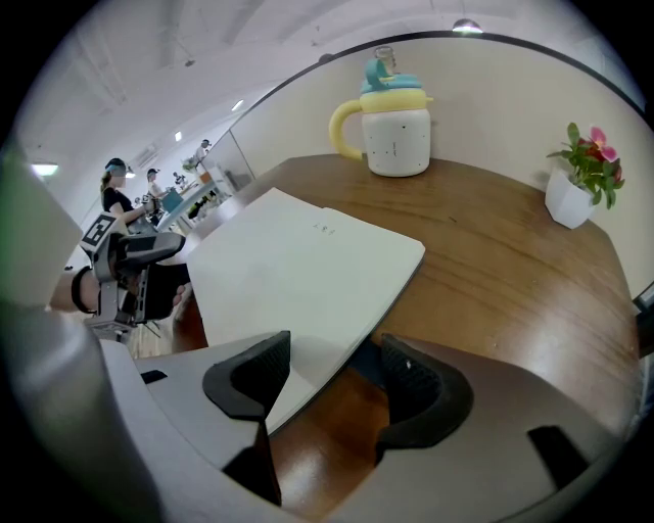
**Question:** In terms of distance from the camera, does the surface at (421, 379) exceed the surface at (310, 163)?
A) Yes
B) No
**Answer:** B

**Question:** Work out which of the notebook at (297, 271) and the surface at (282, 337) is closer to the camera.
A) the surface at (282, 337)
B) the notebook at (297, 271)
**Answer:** A

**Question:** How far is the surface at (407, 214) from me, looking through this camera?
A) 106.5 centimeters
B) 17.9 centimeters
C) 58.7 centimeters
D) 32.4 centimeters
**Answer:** B

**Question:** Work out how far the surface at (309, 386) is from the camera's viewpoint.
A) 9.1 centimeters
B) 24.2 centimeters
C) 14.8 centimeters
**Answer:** A

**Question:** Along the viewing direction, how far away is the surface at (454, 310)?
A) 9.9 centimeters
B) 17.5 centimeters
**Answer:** A

